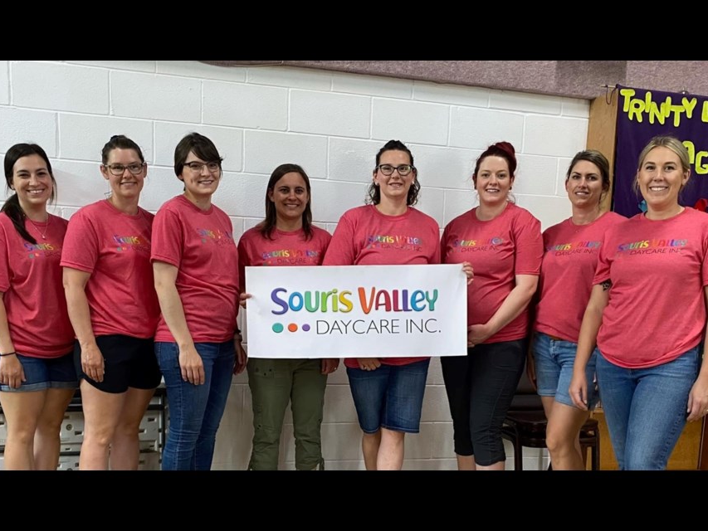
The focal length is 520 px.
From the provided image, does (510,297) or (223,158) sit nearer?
(510,297)

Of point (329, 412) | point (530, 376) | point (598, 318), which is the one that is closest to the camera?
point (598, 318)

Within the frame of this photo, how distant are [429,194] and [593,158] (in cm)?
85

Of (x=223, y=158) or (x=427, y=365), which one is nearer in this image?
(x=427, y=365)

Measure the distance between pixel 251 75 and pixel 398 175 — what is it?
99cm

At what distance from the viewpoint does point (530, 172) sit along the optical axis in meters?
2.80

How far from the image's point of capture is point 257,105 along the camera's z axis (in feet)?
8.26

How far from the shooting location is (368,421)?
2095 millimetres

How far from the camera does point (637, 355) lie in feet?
5.71

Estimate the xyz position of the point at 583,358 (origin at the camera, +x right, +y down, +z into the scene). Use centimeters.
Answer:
(86, 35, 193)

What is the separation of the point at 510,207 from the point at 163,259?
1.36 metres

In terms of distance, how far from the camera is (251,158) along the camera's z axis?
2.54m

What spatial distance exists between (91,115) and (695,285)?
8.30ft

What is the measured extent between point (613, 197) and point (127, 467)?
2.61 metres

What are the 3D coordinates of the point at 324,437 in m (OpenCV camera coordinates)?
(-0.15, 0.90, 2.70)

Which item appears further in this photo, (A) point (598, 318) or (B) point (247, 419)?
(B) point (247, 419)

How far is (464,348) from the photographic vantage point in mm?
2014

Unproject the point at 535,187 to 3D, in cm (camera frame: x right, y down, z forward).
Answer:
(99, -42, 281)

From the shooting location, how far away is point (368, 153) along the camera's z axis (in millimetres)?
2631

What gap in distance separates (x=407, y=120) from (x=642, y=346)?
60.2 inches

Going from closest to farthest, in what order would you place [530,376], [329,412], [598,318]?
[598,318] → [530,376] → [329,412]

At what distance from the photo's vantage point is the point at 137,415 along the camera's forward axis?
6.89 feet

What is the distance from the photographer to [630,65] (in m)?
2.81
